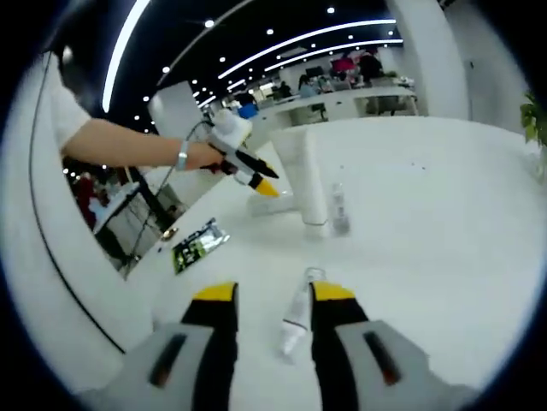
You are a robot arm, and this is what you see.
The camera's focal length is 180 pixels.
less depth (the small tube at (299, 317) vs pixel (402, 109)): the small tube at (299, 317)
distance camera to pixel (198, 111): 3.94 metres
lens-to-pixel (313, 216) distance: 0.27 metres
